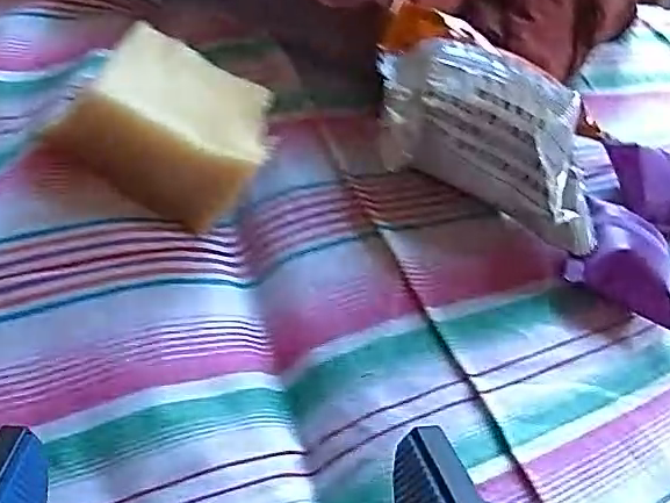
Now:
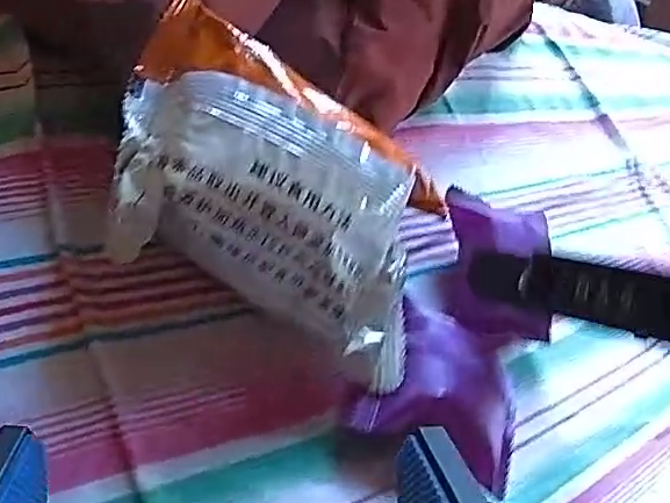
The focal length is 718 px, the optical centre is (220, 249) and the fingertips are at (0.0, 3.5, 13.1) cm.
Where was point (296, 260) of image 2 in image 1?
[514, 154]
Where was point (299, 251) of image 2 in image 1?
[515, 147]
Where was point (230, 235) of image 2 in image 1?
[469, 138]
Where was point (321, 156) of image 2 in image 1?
[518, 84]
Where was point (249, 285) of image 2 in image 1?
[480, 184]
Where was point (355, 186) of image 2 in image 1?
[543, 102]
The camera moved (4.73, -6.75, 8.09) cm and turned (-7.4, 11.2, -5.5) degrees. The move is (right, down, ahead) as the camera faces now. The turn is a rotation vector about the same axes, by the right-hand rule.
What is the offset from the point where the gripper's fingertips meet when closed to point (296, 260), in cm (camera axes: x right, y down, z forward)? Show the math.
In image 1: (514, 154)
Lens distortion: large, but it has little effect on this depth
Without the rotation = (514, 154) rotated by (7.4, -11.2, 5.5) degrees = (377, 87)
Parallax in y = 87 - 260 = -173 px
Pixels from centre = 87 - 249 = -162 px
Depth = (focal length × move down - pixels from centre × move ahead) / parallax = (718 × (-6.75) - (-162) × 8.09) / (-173) = (-4846.5 - (-1310.58)) / (-173) = -3535.92 / (-173) = 20.4 cm
Right of the camera = (x - centre x) × depth / focal length = (296 - 220) × 20.4 / 718 = 2.2 cm
Down from the camera = (y - centre y) × depth / focal length = (260 - 249) × 20.4 / 718 = 0.3 cm
Offset = (right, down, depth) - fingertips = (2.2, 0.3, 20.4) - (0.0, 3.5, 13.1) = (2.2, -3.2, 7.3) cm
Is that point where the fingertips would close? no
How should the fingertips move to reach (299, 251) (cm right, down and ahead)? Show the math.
In image 1: (515, 147)
Lens distortion: large, but it has little effect on this depth
Without the rotation = (515, 147) rotated by (7.4, -11.2, 5.5) degrees = (379, 81)
Parallax in y = 81 - 251 = -170 px
Pixels from centre = 81 - 249 = -168 px
Depth = (focal length × move down - pixels from centre × move ahead) / parallax = (718 × (-6.75) - (-168) × 8.09) / (-170) = (-4846.5 - (-1359.12)) / (-170) = -3487.38 / (-170) = 20.5 cm
Right of the camera = (x - centre x) × depth / focal length = (299 - 220) × 20.5 / 718 = 2.3 cm
Down from the camera = (y - centre y) × depth / focal length = (251 - 249) × 20.5 / 718 = 0.1 cm
Offset = (right, down, depth) - fingertips = (2.3, 0.1, 20.5) - (0.0, 3.5, 13.1) = (2.3, -3.4, 7.4) cm
Is that point where the fingertips would close? no
